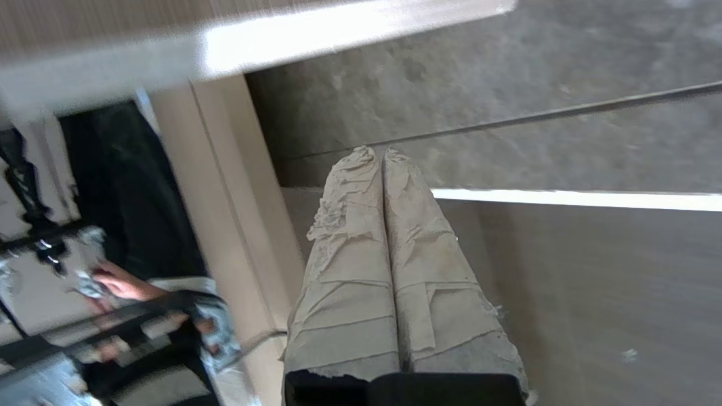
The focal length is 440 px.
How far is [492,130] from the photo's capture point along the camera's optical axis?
0.369 m

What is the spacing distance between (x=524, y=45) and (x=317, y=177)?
0.457 meters

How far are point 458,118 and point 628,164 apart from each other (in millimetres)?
152

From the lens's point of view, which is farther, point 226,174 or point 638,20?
point 226,174

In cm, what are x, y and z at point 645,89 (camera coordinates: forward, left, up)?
(25.7, -16.4, 6.6)

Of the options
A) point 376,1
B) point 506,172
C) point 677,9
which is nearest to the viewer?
point 376,1

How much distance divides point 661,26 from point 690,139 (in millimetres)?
64

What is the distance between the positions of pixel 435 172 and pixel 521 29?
0.175 meters

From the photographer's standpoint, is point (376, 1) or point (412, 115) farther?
point (412, 115)

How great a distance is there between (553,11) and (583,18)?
0.022 meters

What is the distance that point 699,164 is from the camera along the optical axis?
0.247 metres

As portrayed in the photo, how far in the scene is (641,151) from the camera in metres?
0.271

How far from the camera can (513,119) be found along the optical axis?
1.135 ft

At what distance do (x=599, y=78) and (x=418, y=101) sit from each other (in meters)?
0.189

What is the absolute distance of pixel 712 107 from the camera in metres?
0.233

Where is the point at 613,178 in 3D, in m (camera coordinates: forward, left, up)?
(0.294, -0.165, 0.016)

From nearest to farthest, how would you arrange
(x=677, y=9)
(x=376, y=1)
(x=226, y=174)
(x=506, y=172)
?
1. (x=376, y=1)
2. (x=677, y=9)
3. (x=506, y=172)
4. (x=226, y=174)

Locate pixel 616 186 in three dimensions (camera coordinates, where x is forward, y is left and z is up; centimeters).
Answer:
(29.4, -16.7, 1.1)

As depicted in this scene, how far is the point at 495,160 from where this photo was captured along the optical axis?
0.378 metres

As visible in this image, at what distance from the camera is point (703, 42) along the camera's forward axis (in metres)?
0.226

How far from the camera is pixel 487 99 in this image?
360mm

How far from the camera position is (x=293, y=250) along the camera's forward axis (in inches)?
20.63

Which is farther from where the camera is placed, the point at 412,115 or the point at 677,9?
the point at 412,115
